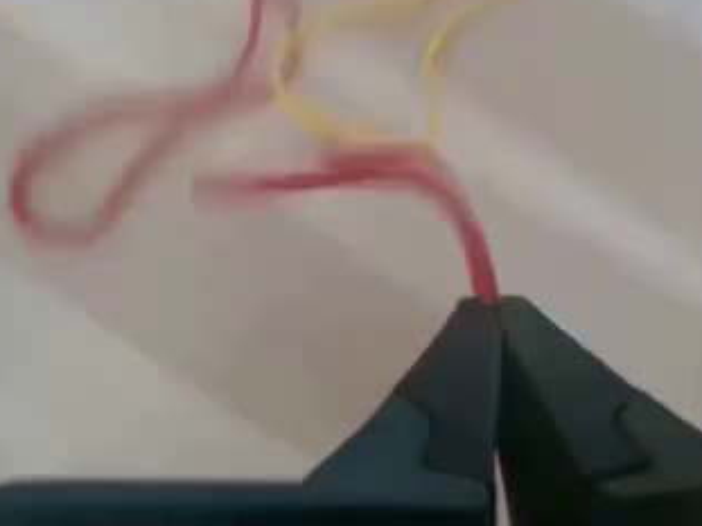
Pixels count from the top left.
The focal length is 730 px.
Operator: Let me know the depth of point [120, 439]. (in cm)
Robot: 18 centimetres
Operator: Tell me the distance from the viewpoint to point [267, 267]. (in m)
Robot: 0.18 metres
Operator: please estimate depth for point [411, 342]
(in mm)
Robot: 181 millimetres
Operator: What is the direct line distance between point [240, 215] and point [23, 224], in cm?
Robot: 5 centimetres
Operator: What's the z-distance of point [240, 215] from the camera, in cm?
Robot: 19 centimetres
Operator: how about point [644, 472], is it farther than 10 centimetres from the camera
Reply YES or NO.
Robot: NO
